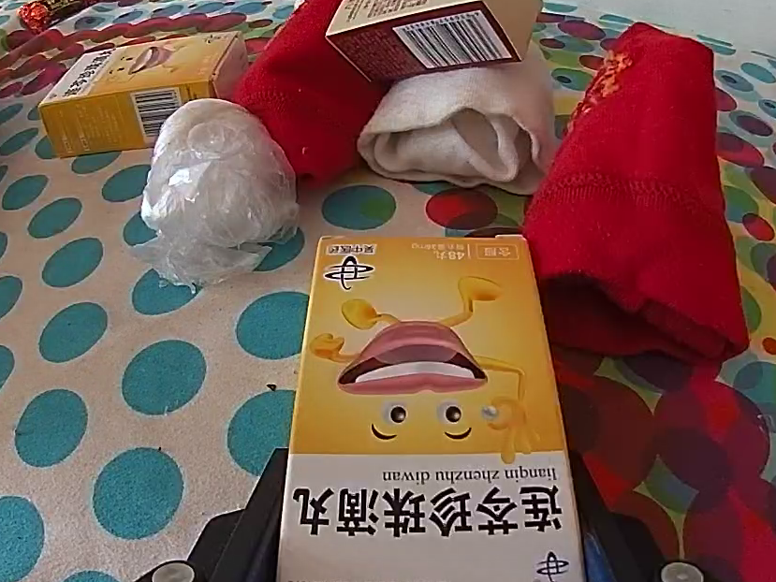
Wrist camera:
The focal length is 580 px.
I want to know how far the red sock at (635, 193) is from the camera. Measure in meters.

0.128

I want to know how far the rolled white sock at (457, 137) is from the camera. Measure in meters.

0.173

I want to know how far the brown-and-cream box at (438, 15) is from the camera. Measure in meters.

0.149

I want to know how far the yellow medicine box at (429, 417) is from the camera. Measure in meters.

0.103

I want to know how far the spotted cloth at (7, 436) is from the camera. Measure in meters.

0.129

